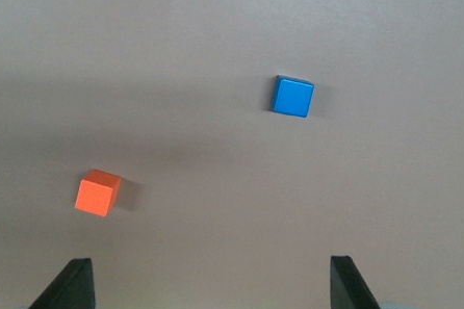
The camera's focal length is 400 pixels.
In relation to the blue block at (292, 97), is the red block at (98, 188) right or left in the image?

Left

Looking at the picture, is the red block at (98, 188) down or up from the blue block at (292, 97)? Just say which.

Down

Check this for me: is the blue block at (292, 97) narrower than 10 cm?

Yes

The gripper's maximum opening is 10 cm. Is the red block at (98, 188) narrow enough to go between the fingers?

Yes

